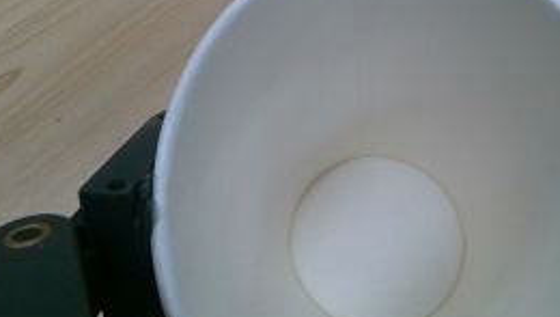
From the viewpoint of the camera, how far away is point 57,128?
0.569ft

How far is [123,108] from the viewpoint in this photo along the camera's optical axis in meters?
0.17

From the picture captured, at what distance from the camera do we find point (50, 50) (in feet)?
0.59

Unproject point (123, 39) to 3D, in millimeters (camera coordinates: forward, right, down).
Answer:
(182, -59, -45)

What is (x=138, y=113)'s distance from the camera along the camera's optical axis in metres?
0.17

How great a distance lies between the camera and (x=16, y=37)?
0.599ft

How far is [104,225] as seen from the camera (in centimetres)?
7.1

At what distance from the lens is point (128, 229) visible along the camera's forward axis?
0.231 feet

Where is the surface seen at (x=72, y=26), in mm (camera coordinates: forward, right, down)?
(184, -79, -50)

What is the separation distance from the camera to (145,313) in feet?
0.24

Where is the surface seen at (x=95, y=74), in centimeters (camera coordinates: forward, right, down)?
(17.9, -6.8, -3.1)

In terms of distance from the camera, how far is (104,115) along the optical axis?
0.17 m
